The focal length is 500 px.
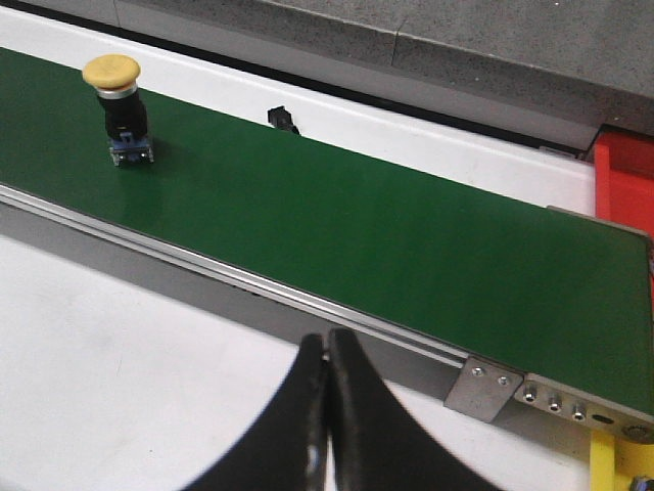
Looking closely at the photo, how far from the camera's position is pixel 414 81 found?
21.71 inches

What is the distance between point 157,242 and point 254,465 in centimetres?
29.8

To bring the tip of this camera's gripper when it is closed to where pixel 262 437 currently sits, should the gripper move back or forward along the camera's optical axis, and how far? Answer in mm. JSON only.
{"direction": "back", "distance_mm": 44}

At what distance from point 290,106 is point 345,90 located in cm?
7.0

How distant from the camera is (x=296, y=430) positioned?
2.92 inches

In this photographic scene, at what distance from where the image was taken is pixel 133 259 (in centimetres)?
40.9

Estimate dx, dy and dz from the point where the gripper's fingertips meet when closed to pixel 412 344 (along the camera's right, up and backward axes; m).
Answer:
(0.053, -0.038, -0.201)

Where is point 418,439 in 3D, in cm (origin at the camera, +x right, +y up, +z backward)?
(1.3, -2.9, -7.1)

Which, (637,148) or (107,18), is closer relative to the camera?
(637,148)

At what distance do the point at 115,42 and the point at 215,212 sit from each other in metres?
0.407

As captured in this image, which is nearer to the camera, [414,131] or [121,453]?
[121,453]

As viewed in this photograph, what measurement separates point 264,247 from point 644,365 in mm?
248

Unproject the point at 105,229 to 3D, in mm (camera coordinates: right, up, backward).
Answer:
(-152, 3, -354)

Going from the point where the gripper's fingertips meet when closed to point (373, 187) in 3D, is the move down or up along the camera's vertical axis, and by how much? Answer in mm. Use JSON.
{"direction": "up", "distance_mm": 68}

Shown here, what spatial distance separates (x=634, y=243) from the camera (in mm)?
373

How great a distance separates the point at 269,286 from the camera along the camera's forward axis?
1.087 feet

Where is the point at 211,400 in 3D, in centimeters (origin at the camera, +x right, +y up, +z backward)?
(-7.7, -11.4, -34.5)

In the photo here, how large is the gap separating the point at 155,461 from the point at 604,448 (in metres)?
0.275

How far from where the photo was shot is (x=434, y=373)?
0.356 meters

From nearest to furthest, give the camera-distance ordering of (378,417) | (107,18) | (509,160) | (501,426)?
(378,417)
(501,426)
(509,160)
(107,18)

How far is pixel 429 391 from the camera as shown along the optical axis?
1.169 ft

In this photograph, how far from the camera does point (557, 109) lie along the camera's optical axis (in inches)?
20.05

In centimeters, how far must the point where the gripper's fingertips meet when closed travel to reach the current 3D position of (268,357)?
26.1

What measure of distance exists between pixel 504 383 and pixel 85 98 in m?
0.405

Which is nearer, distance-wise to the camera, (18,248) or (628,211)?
(18,248)

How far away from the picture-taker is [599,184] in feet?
1.571

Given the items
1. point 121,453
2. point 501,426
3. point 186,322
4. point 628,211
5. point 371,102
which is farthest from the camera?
point 371,102
